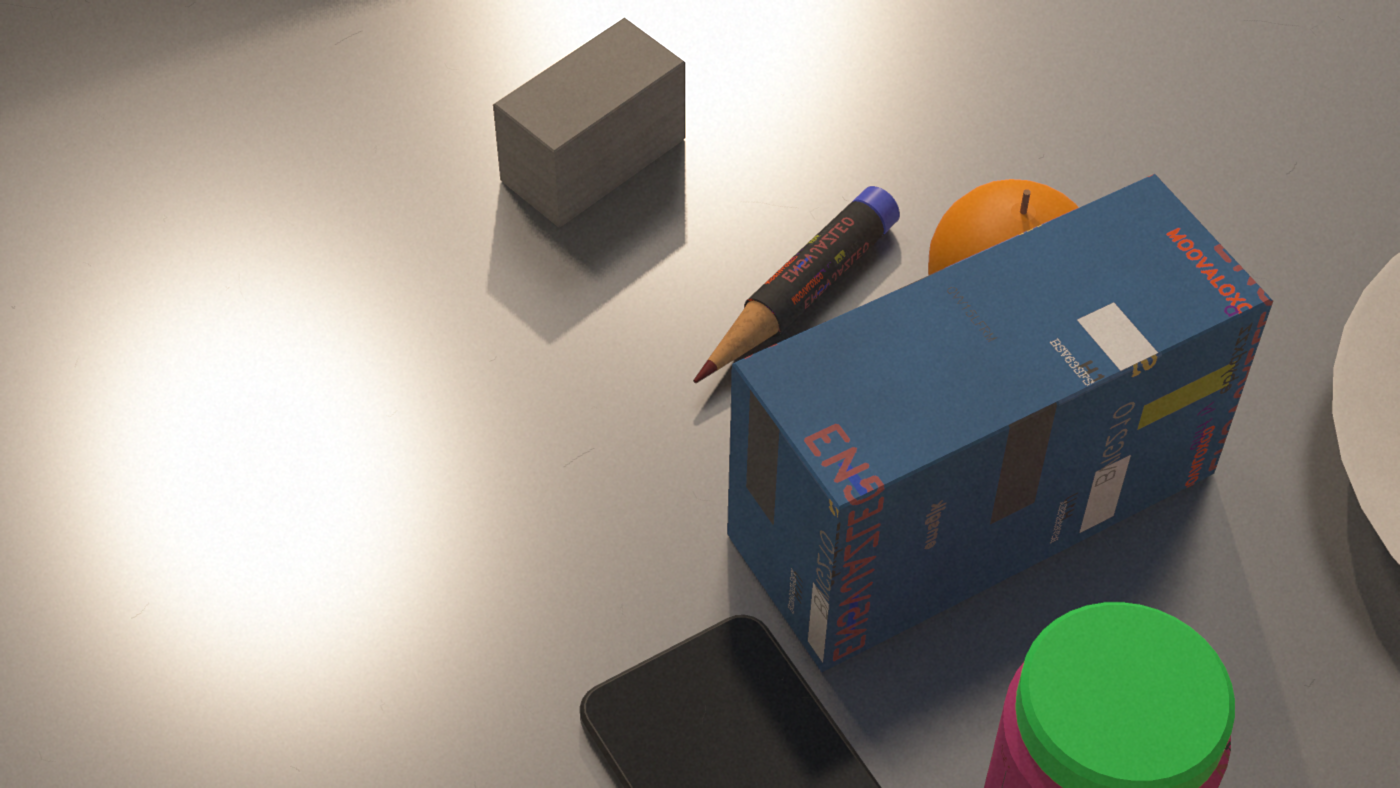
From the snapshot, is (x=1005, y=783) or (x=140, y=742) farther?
(x=140, y=742)

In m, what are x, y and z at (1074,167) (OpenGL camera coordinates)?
(0.144, 0.087, -0.842)

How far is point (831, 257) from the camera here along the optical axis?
31.23 inches

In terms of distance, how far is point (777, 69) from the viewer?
872 millimetres

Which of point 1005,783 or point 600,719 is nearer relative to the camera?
point 1005,783

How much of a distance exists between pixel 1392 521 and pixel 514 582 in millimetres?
290

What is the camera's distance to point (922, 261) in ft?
2.667

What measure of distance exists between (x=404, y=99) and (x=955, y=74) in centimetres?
21.9

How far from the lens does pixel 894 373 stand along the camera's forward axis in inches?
26.01

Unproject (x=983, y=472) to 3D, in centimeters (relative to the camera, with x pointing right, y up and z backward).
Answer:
(8.6, -2.4, -66.2)

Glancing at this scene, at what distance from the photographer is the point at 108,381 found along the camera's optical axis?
0.777 meters

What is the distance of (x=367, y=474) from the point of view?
754 millimetres

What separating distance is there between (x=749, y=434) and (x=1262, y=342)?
0.731 feet

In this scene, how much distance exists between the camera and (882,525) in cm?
65.3

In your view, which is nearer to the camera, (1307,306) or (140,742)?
(140,742)

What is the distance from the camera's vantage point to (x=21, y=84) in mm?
865

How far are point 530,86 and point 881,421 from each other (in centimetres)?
23.0
